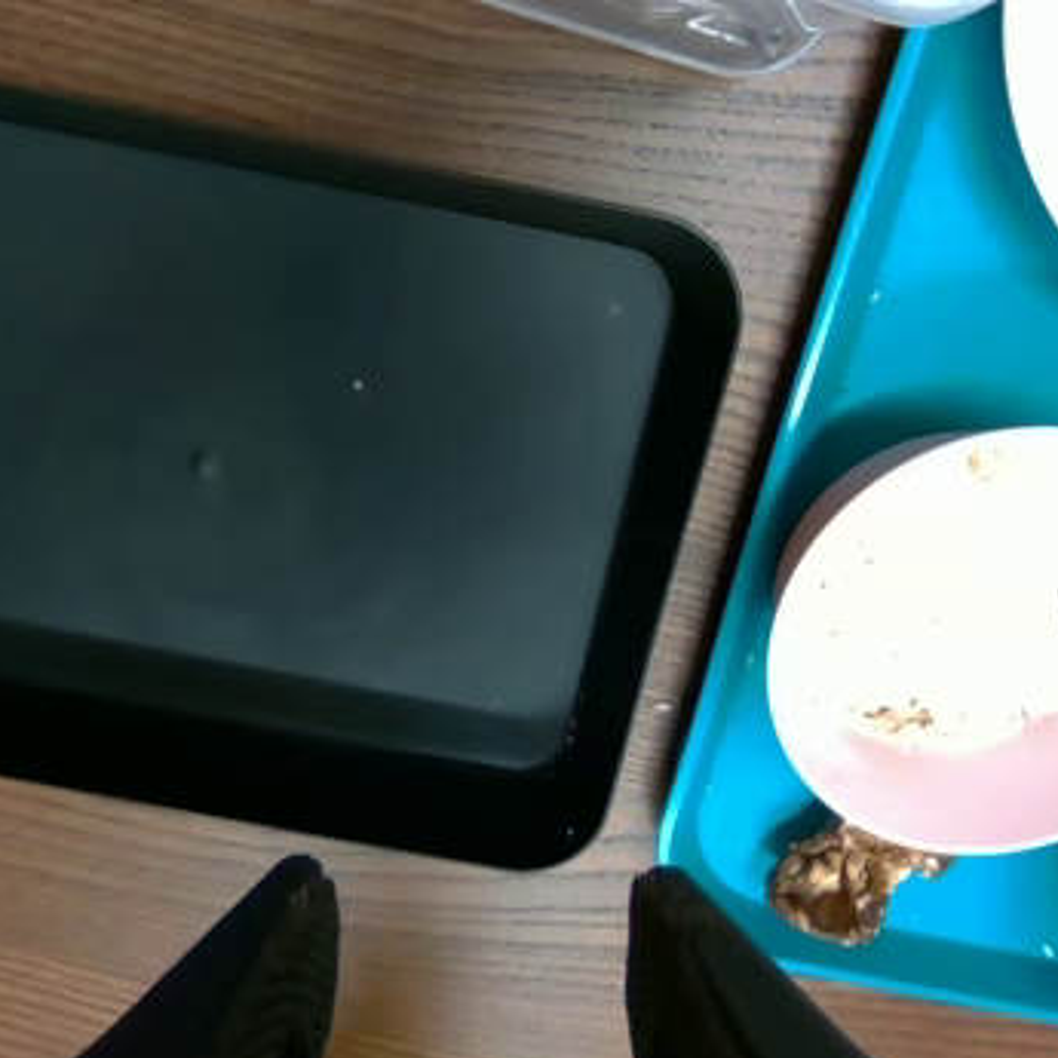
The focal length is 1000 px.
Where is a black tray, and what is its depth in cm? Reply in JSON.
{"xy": [179, 427], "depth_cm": 29.0}
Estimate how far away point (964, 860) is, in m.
0.329
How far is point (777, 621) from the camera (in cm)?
25.3
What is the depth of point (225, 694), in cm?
32.0
